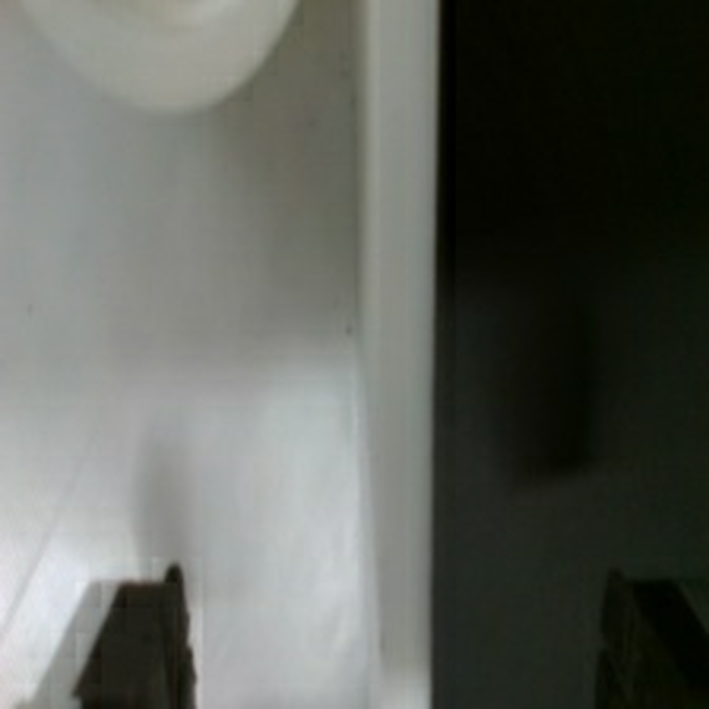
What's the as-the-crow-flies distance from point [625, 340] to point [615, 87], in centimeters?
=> 2.7 centimeters.
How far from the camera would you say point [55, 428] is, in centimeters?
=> 9.0 centimeters.
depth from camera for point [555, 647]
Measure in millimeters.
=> 111 millimeters.
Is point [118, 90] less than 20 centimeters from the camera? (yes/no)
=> Yes.
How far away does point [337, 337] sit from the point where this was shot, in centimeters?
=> 9.1 centimeters.
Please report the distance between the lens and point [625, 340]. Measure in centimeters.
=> 9.7 centimeters.
